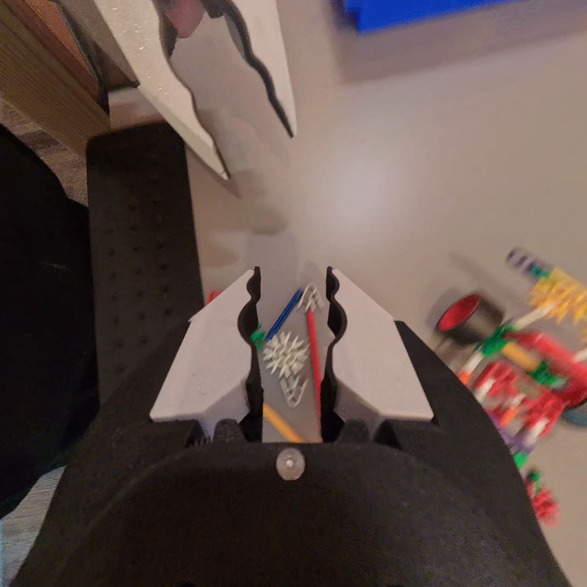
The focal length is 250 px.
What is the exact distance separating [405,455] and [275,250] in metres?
0.21

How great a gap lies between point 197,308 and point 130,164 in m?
0.16

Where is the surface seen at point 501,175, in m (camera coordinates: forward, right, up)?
(0.230, 0.194, 0.110)

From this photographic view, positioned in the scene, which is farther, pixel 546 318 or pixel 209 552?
pixel 546 318

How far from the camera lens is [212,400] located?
6.5 centimetres

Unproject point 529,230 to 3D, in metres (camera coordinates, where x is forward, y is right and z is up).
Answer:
(0.221, 0.212, 0.056)

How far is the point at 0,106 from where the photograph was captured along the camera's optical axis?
1543mm

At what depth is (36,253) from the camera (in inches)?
7.84

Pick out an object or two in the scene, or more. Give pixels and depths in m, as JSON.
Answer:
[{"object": "white snowflake connector", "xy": [286, 354], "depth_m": 0.223}]

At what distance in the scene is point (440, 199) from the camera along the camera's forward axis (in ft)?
0.76

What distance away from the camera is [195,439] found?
60 millimetres

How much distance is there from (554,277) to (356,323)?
0.16 m

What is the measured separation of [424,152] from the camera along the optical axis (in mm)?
241

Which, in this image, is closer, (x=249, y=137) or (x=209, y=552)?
(x=209, y=552)

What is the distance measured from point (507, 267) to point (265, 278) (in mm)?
218

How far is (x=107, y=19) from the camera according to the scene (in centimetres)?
11.9

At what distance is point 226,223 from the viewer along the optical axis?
0.25 meters

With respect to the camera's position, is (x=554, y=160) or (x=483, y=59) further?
(x=483, y=59)
